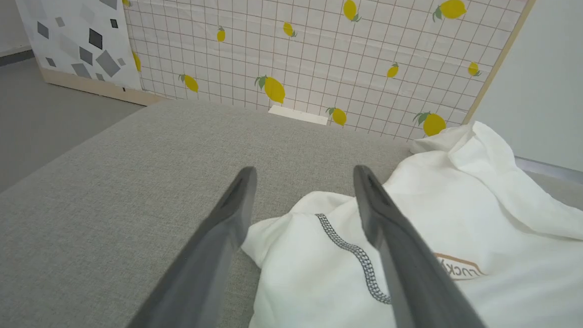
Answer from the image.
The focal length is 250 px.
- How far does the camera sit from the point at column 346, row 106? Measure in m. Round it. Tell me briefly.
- The point at column 346, row 106 sits about 0.84m away.
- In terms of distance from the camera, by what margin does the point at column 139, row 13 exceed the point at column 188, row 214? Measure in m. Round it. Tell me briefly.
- Around 0.58m deeper.
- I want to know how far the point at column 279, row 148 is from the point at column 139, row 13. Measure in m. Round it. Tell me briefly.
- The distance is about 0.85m.
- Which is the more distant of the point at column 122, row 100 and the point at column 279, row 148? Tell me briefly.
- I think the point at column 122, row 100.
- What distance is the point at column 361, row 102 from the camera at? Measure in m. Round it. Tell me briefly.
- Depth: 0.82m.
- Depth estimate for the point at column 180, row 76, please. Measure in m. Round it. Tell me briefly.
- It's about 0.92m away.
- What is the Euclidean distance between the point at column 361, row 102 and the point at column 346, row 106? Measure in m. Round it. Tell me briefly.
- It comes to 0.05m.
